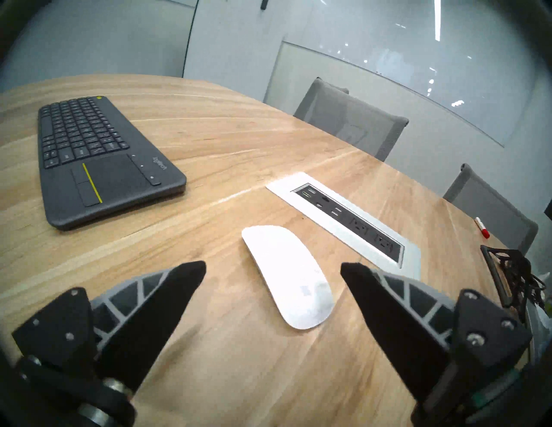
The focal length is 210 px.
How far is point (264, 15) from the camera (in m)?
1.91
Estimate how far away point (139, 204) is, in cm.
20.3
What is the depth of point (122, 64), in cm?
148.5
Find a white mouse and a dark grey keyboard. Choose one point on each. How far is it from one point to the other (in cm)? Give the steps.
White mouse: at (296, 280), depth ≈ 17.2 cm
Dark grey keyboard: at (75, 129), depth ≈ 24.0 cm
Gap across the image ≈ 34.0 cm
Depth gap = 24.0 − 17.2 = 6.8 cm
Straight-line distance = √(gap across the image² + depth gap²) = √(34.0² + 6.8²) = 34.7 cm
